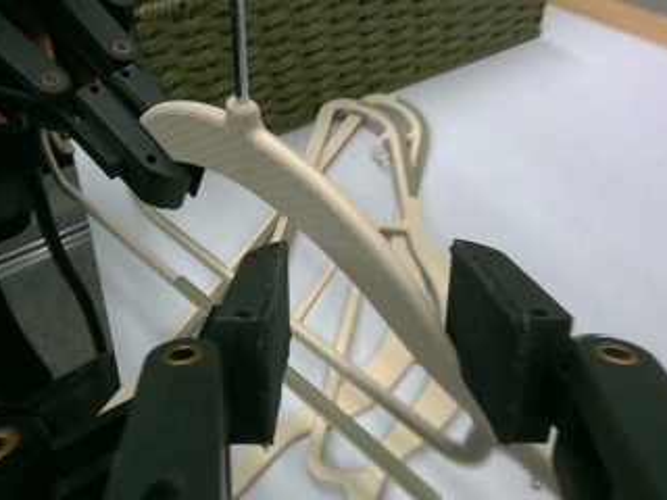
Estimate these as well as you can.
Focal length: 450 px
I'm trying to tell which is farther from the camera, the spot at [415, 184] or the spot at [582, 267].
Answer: The spot at [415, 184].
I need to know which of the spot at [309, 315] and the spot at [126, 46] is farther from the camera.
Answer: The spot at [309, 315].
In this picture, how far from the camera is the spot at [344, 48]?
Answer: 35.1 cm.
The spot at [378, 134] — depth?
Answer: 35.9 cm.
